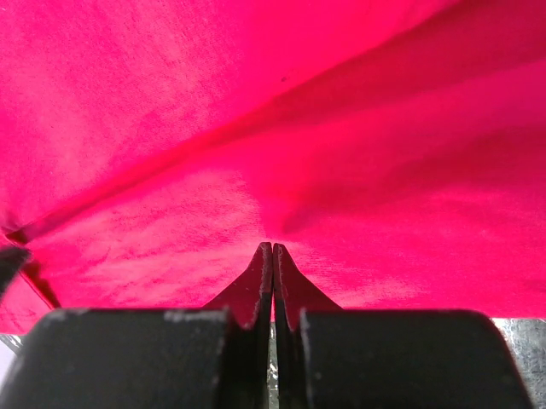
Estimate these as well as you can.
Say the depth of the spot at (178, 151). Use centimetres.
16.2 centimetres

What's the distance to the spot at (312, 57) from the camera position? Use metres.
0.114 metres

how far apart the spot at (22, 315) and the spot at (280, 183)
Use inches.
14.9 inches

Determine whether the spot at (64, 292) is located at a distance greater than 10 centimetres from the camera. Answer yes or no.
Yes

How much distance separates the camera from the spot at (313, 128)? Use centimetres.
12.7 centimetres

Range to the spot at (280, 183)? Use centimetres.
14.8 centimetres

